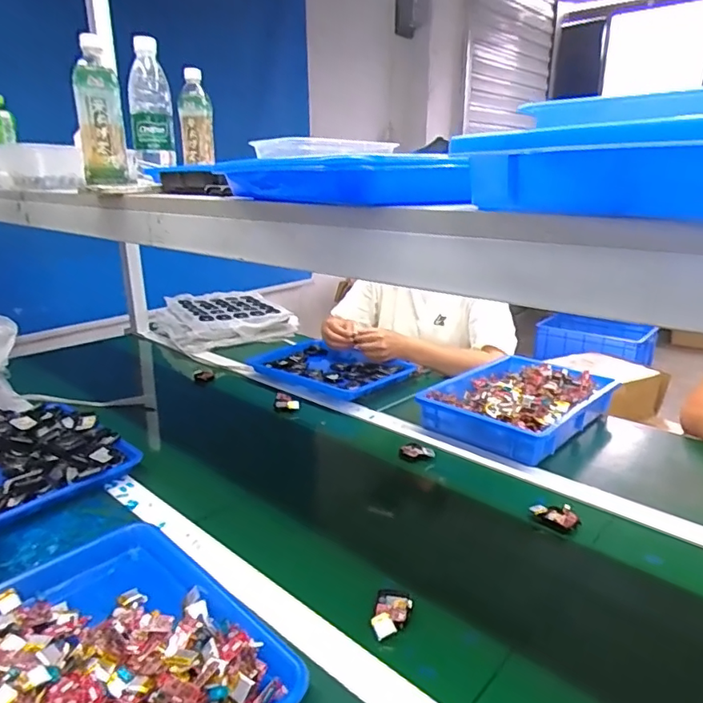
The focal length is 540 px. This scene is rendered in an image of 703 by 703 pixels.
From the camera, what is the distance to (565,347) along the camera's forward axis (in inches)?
107.37

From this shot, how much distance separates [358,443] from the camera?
111.4 cm

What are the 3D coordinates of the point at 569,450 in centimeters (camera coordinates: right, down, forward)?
(36.8, 16.7, 91.0)

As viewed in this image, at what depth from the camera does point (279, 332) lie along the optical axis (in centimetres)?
145.6

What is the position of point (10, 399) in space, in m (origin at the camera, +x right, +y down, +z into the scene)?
(-0.640, 0.091, 1.014)

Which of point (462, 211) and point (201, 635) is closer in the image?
point (462, 211)

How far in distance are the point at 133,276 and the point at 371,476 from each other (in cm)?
118.6

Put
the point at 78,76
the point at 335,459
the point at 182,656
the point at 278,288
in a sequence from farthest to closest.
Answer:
the point at 278,288 → the point at 335,459 → the point at 78,76 → the point at 182,656

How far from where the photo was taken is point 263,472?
1899 mm

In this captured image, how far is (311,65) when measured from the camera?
2.27 m

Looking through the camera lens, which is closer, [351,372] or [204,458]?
[351,372]

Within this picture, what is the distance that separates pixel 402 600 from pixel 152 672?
9.71 inches

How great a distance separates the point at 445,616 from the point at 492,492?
0.847 feet

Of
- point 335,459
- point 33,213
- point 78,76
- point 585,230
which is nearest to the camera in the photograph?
point 585,230

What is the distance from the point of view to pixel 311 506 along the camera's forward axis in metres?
2.10

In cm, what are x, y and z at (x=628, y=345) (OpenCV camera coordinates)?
(132.3, -2.9, 258.3)

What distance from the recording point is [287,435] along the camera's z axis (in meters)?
1.86

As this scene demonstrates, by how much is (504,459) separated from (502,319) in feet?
1.39

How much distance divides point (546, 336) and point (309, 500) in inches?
58.25

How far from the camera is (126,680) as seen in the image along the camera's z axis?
0.46 m

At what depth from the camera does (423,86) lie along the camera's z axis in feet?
8.70
